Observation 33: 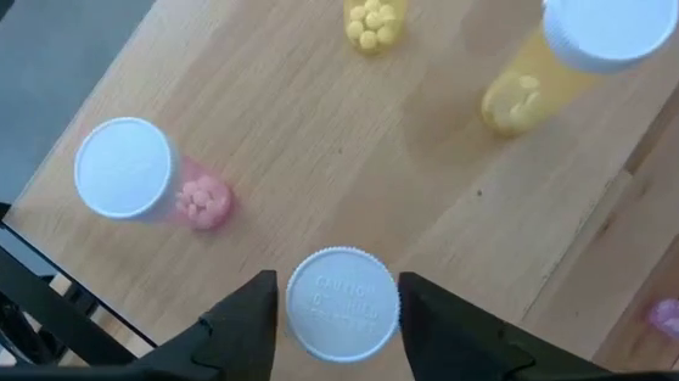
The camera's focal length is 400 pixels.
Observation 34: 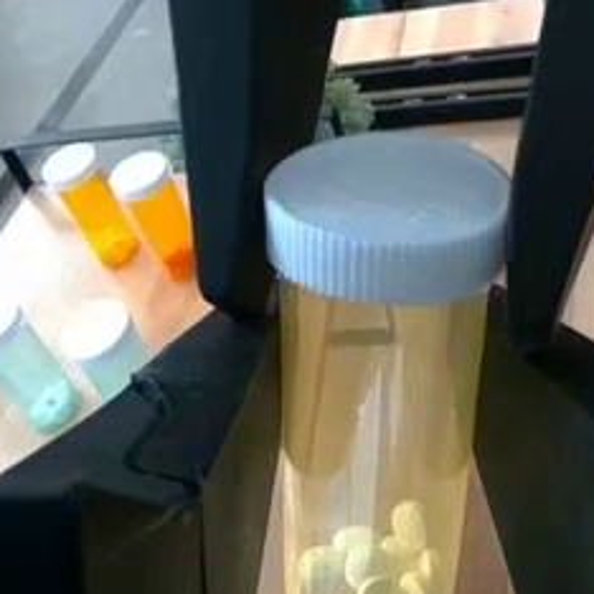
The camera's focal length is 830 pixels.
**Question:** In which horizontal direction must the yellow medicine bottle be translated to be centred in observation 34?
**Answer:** right

